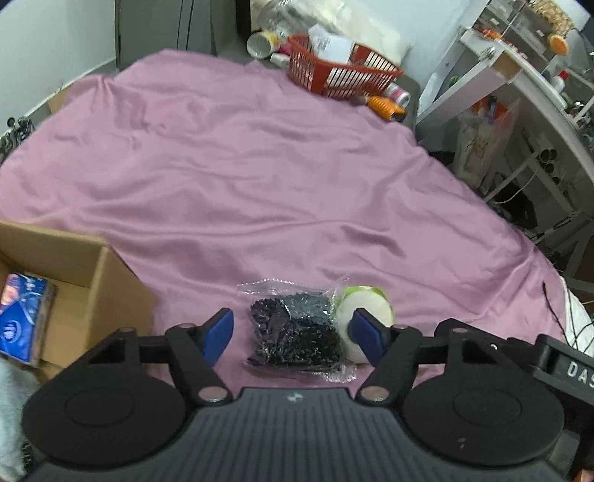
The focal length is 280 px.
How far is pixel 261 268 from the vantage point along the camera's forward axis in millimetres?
221

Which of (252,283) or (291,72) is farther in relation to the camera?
(291,72)

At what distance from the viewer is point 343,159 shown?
1.046ft

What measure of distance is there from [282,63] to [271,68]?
0.025 metres

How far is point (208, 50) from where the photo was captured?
833 mm

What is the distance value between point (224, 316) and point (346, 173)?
23.6cm

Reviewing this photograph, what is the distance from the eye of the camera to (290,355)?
17.8 cm

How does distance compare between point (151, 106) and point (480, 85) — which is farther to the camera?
point (480, 85)

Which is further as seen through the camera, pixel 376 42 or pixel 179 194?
pixel 376 42

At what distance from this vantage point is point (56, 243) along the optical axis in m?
0.112

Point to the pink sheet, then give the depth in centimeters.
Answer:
(260, 167), 27.7 centimeters

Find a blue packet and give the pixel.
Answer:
(22,315)

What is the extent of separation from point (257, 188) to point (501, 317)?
33.4 cm

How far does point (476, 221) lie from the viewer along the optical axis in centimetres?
32.8

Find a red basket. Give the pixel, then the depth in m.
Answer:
[338,71], 0.360 m

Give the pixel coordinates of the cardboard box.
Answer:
(93, 282)

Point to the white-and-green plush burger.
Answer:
(367,301)

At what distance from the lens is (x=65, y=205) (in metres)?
0.201

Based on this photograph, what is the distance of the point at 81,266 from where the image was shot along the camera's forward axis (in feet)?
0.447

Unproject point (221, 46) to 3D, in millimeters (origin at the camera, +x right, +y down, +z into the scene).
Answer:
(-146, -401, 431)

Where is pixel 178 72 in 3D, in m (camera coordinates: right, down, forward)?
(-0.170, -0.256, 0.321)

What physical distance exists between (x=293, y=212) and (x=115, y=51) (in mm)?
1472
